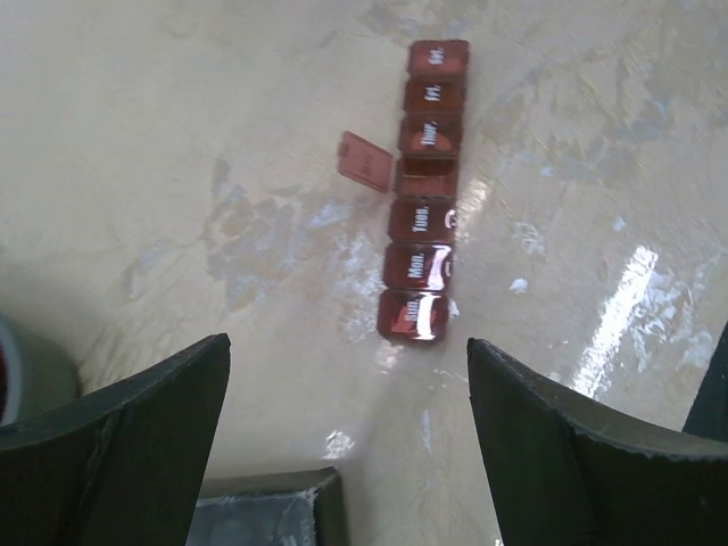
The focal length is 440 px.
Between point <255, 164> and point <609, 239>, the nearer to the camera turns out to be point <609, 239>.
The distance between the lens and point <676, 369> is 9.5 in.
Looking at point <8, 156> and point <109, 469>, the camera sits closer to point <109, 469>.
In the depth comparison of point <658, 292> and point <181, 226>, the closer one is point <658, 292>.
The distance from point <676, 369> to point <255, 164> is 11.6 in.
